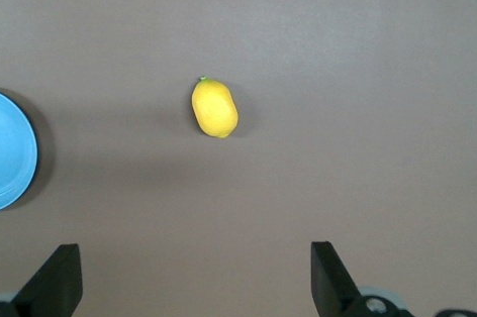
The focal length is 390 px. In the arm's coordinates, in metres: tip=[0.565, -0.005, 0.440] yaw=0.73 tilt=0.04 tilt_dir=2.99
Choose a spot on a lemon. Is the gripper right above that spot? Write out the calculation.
Lemon: pixel (214, 108)
Spot straight below the gripper: (218, 124)
Offset right in the image ≈ -0.005 m
Offset up in the image ≈ 0.022 m
Image right, in the arm's axes = (cos(yaw), sin(yaw)) = (cos(0.73), sin(0.73)) = (0.745, 0.667)
Image up, in the arm's axes = (-sin(yaw), cos(yaw)) = (-0.667, 0.745)
Move = offset right × image right + offset up × image up = -0.005 × (0.745, 0.667) + 0.022 × (-0.667, 0.745) = (-0.018, 0.013) m
New position = tip + move = (0.565, -0.005) + (-0.018, 0.013) = (0.547, 0.008) m
Length of the move = √((-0.018)² + 0.013²) = 0.022 m
Lined up (within 0.02 m)? 0.022 ≥ 0.02, so no
